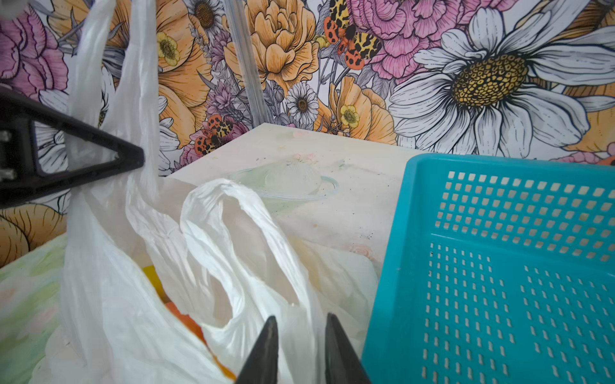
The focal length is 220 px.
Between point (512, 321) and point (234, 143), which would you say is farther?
point (234, 143)

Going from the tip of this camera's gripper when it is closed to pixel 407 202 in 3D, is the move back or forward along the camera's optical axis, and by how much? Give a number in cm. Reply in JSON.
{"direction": "forward", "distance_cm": 12.8}

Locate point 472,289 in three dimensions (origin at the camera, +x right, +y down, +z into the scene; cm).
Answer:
(19.8, 9.3, 24.9)

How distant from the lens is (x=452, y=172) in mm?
271

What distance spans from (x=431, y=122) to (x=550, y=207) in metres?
0.296

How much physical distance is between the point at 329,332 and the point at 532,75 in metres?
0.515

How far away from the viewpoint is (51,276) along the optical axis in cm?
36.9

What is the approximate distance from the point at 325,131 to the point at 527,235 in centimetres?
52.9

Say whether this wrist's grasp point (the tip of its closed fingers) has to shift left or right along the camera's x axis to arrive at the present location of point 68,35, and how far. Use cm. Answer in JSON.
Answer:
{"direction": "left", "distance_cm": 44.9}

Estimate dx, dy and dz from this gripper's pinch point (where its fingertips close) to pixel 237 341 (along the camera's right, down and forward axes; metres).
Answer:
(-0.036, 0.024, 0.031)

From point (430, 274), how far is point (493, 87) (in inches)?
13.90

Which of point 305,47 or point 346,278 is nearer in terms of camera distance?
point 346,278

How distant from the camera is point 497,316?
0.226 meters

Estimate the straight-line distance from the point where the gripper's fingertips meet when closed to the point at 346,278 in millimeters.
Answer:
202

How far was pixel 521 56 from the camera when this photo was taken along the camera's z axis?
0.350m

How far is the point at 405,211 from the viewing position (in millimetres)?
212

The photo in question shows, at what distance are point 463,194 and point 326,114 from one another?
45.9 cm

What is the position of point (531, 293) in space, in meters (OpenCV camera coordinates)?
(0.254, 0.093, 0.238)

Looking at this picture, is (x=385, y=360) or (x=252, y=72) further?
(x=252, y=72)

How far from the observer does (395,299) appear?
15.3 centimetres

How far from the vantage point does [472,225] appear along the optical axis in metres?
0.283

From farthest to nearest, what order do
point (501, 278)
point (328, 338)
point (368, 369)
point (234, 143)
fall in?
point (234, 143) > point (501, 278) > point (368, 369) > point (328, 338)

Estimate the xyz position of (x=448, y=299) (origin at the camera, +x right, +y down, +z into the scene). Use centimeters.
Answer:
(16.8, 10.2, 24.5)

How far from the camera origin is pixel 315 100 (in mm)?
642

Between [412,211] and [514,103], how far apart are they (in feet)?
1.138

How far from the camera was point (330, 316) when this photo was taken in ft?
0.302

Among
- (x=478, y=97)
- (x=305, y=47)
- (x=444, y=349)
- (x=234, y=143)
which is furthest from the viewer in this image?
(x=234, y=143)
